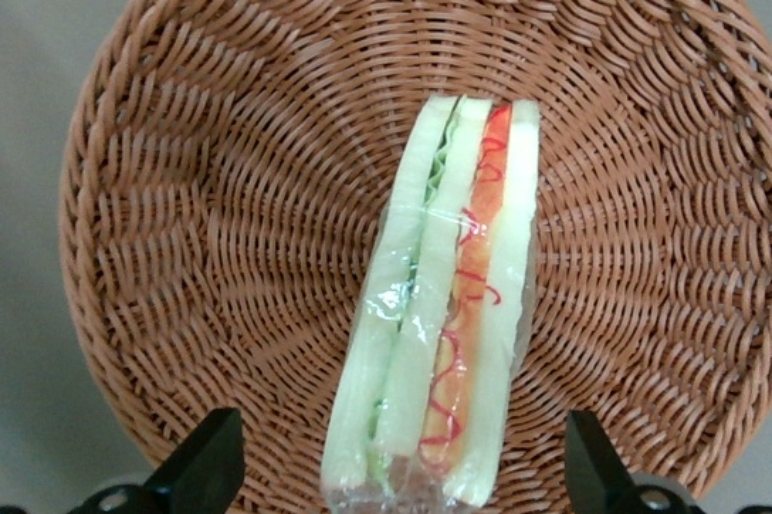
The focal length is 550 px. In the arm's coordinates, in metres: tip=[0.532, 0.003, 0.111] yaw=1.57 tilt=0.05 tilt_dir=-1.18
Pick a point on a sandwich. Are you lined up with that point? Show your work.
Sandwich: pixel (439, 320)
Spot straight below the gripper: (408, 417)
Offset right in the image ~ 0.009 m
Offset up in the image ~ 0.027 m
Image right, in the arm's axes = (cos(yaw), sin(yaw)) = (cos(1.57), sin(1.57)) = (0.001, 1.000)
Image up, in the arm's axes = (-sin(yaw), cos(yaw)) = (-1.000, 0.001)
Move = offset right * image right + offset up * image up = 0.009 * (0.001, 1.000) + 0.027 * (-1.000, 0.001) = (-0.027, 0.009) m
New position = tip + move = (0.532, 0.003) + (-0.027, 0.009) = (0.505, 0.012) m
Distance to move = sqrt((-0.027)**2 + 0.009**2) = 0.028 m
Lined up (within 0.02 m)? 0.028 >= 0.02, so no
